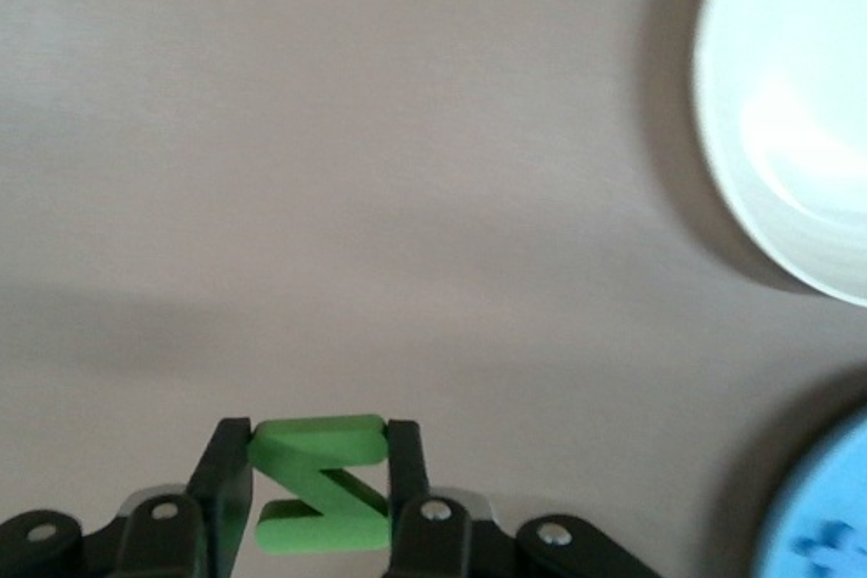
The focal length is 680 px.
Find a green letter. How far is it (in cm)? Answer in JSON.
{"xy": [319, 484], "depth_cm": 14.9}
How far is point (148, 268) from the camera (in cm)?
27.2
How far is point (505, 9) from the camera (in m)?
0.269
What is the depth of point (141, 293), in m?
0.273
